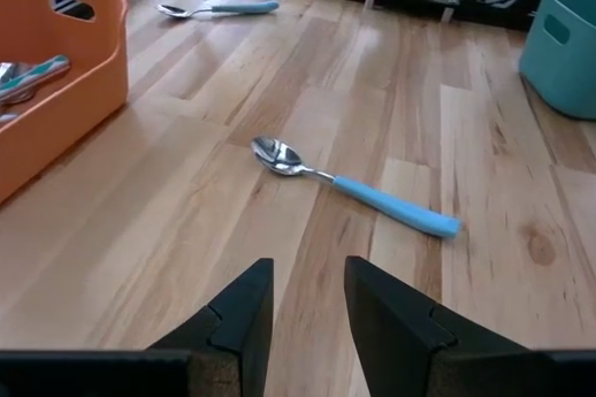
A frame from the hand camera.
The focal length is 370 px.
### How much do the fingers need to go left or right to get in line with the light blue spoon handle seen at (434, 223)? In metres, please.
right by 0.089 metres

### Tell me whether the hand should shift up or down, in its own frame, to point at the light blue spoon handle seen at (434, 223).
down

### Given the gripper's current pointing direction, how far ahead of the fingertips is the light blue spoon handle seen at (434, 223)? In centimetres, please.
roughly 12.7 centimetres

